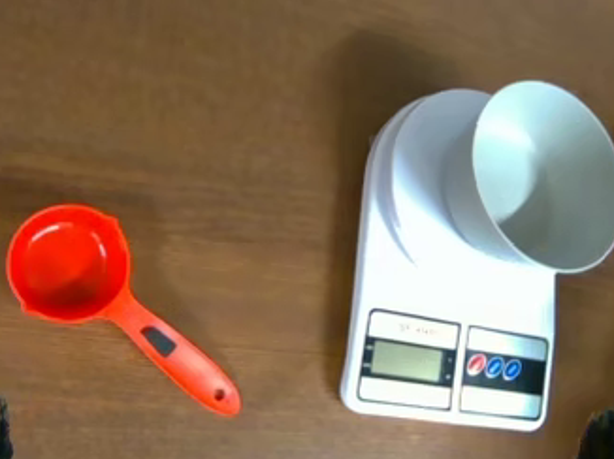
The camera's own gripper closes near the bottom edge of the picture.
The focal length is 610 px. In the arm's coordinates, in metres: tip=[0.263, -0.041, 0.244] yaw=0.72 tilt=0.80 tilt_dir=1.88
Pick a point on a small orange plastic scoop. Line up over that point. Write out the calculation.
Small orange plastic scoop: pixel (66, 258)
Going straight down, the gripper lands at: (115, 402)
Offset right in the picture ≈ -0.033 m
Offset up in the picture ≈ 0.073 m
Picture right, in the arm's axes = (cos(yaw), sin(yaw)) = (cos(0.72), sin(0.72)) = (0.752, 0.659)
Picture up, in the arm's axes = (-sin(yaw), cos(yaw)) = (-0.659, 0.752)
Move = offset right * picture right + offset up * picture up = -0.033 * (0.752, 0.659) + 0.073 * (-0.659, 0.752) = (-0.073, 0.033) m
Goal = tip + move = (0.263, -0.041) + (-0.073, 0.033) = (0.190, -0.008) m
Length of the move = sqrt((-0.073)^2 + 0.033^2) = 0.080 m
Already lined up (within 0.02 m)? 0.080 >= 0.02, so no
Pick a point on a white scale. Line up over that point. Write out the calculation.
White scale: pixel (451, 322)
Going straight down, the gripper lands at: (115, 402)
Offset right in the picture ≈ 0.201 m
Offset up in the picture ≈ 0.050 m
Picture right, in the arm's axes = (cos(yaw), sin(yaw)) = (cos(0.72), sin(0.72)) = (0.752, 0.659)
Picture up, in the arm's axes = (-sin(yaw), cos(yaw)) = (-0.659, 0.752)
Move = offset right * picture right + offset up * picture up = 0.201 * (0.752, 0.659) + 0.050 * (-0.659, 0.752) = (0.118, 0.170) m
Goal = tip + move = (0.263, -0.041) + (0.118, 0.170) = (0.381, 0.129) m
Length of the move = sqrt(0.118^2 + 0.170^2) = 0.207 m
Already lined up (within 0.02 m)? 0.207 >= 0.02, so no
